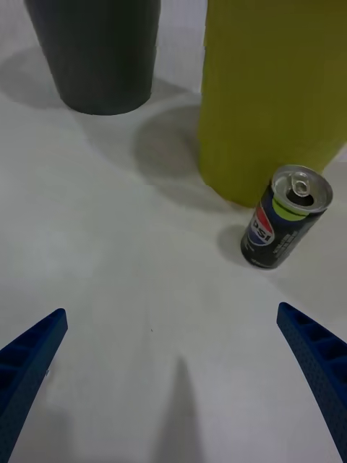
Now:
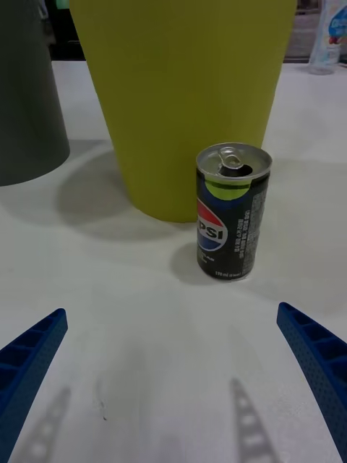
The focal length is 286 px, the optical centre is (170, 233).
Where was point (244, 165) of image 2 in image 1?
[309, 195]
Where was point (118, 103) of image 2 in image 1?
[224, 97]
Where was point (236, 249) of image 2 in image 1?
[274, 251]
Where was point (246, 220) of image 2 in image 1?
[292, 236]
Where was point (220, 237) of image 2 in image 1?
[266, 239]
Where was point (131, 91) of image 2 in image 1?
[240, 95]
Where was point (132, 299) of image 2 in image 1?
[182, 257]
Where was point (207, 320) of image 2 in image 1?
[232, 292]
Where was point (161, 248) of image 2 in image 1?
[214, 222]
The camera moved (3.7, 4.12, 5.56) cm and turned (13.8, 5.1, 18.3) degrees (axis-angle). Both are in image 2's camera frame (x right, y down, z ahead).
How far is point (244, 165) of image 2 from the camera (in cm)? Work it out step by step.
Same point in image 1: (309, 195)
Lens distortion: small
With the camera's turn undone = (309, 195) rotated by (-13.8, -5.1, -18.3) degrees = (270, 228)
Parallax in y = 228 - 165 = 63 px
Pixels from centre = 228 - 233 = -5 px
Depth = (focal length * move down - pixels from centre * move ahead) / parallax = (286 * 4.12 - (-5) * 5.56) / 63 = (1178.32 - (-27.8)) / 63 = 1206.12 / 63 = 19.1 cm
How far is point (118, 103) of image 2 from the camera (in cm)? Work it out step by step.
Same point in image 1: (224, 97)
Lens distortion: small
With the camera's turn undone = (224, 97) rotated by (-13.8, -5.1, -18.3) degrees = (164, 169)
Parallax in y = 169 - 103 = 66 px
Pixels from centre = 169 - 233 = -64 px
Depth = (focal length * move down - pixels from centre * move ahead) / parallax = (286 * 4.12 - (-64) * 5.56) / 66 = (1178.32 - (-355.84)) / 66 = 1534.16 / 66 = 23.2 cm
